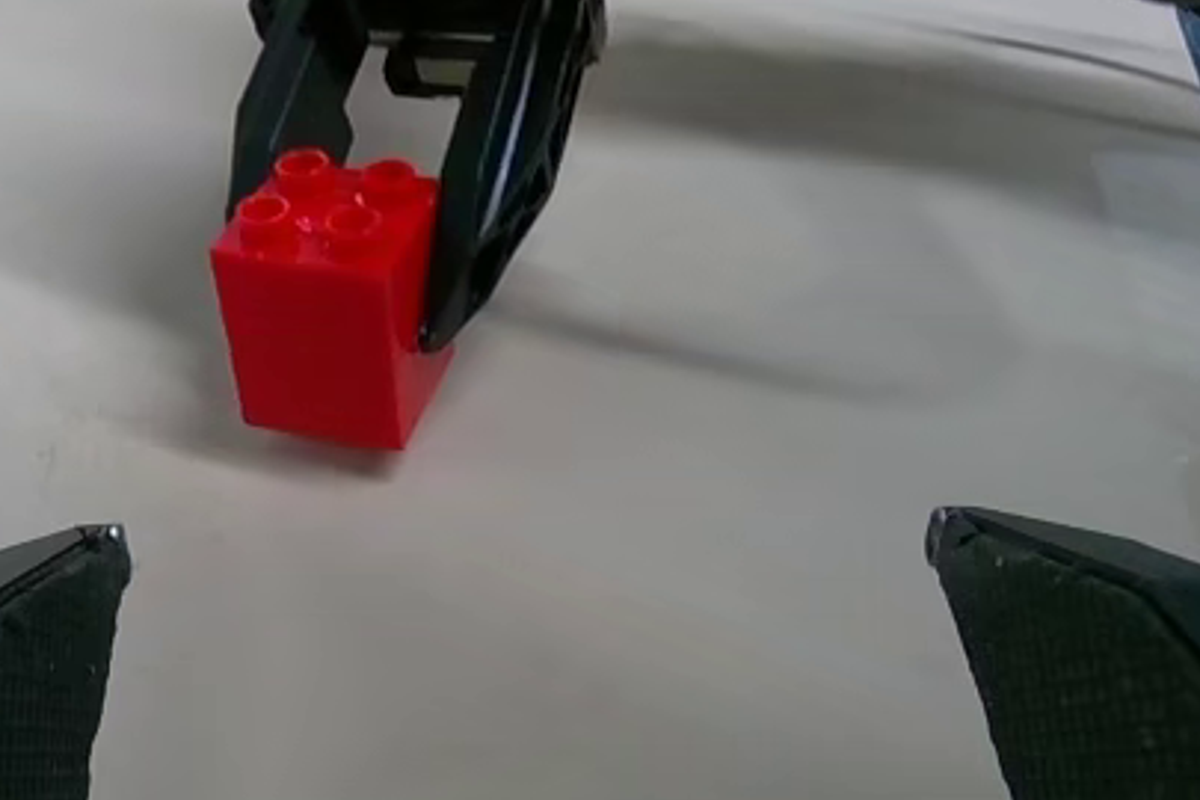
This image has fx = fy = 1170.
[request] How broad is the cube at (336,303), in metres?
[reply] 0.034 metres
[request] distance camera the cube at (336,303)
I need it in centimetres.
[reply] 18.9 centimetres
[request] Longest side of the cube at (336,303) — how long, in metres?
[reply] 0.051 metres
